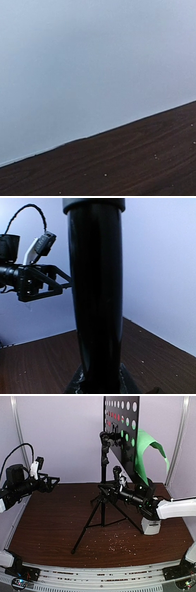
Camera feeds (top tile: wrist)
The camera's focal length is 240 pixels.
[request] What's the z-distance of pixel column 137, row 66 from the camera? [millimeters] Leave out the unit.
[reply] 617
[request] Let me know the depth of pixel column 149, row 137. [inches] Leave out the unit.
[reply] 24.9
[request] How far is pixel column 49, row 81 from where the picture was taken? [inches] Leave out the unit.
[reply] 20.1
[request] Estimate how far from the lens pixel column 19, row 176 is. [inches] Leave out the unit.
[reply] 19.4
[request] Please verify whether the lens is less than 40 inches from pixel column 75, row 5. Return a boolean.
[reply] True
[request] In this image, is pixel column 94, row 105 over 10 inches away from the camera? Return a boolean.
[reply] True
